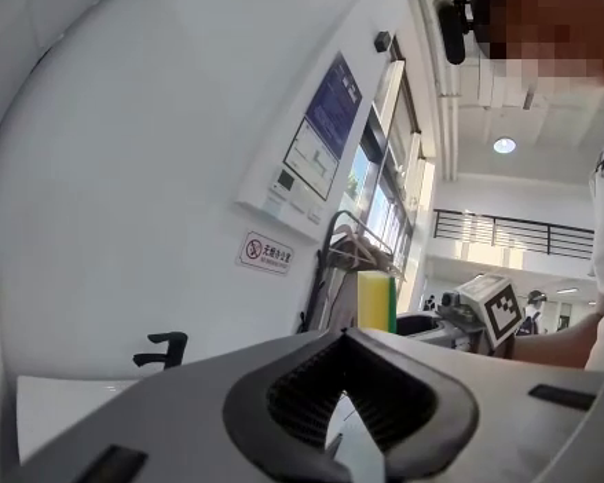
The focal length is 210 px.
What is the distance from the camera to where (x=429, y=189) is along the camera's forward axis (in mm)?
3729

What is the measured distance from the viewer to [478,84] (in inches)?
87.29

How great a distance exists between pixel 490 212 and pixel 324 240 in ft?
15.814

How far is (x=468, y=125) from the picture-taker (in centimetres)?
316.4

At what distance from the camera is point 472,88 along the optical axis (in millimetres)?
2354

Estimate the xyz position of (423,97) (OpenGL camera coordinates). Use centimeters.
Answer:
(196.8, 243.9, -261.3)

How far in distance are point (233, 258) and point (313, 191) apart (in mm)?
390

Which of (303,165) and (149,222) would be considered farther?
(303,165)

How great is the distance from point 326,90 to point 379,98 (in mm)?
1880

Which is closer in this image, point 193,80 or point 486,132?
point 193,80

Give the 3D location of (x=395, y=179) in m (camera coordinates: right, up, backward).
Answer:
(1.173, 0.784, -2.365)

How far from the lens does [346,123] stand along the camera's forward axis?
88.0cm

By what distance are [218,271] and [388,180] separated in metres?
2.295

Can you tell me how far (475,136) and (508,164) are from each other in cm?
110.7

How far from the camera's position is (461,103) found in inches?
109.09

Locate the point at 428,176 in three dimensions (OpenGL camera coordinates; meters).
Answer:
(2.715, 1.392, -3.812)

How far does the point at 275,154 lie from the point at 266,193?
0.417 ft

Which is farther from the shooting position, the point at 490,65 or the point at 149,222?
the point at 490,65

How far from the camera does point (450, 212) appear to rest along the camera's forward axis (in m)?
3.983

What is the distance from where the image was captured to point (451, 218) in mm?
3951

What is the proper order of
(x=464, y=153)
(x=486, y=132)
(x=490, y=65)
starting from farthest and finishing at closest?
(x=464, y=153)
(x=486, y=132)
(x=490, y=65)

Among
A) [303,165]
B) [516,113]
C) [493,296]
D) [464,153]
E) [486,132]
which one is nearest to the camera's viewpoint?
[493,296]

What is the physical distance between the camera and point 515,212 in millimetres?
3089
